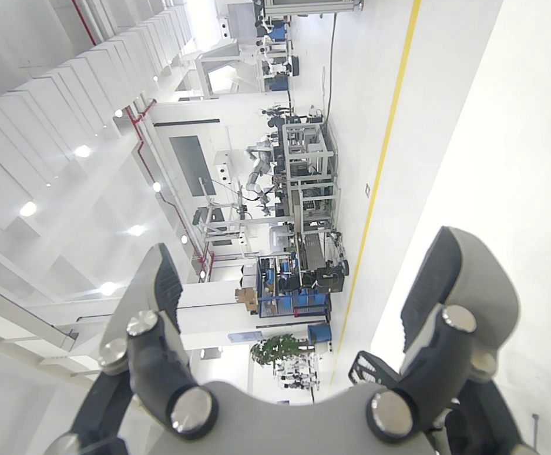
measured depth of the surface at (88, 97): 778 cm
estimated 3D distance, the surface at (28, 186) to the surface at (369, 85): 827 cm
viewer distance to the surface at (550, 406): 23 cm
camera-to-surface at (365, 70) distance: 261 cm
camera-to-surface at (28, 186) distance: 694 cm
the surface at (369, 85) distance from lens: 255 cm
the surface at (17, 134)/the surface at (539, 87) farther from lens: The surface at (17, 134)
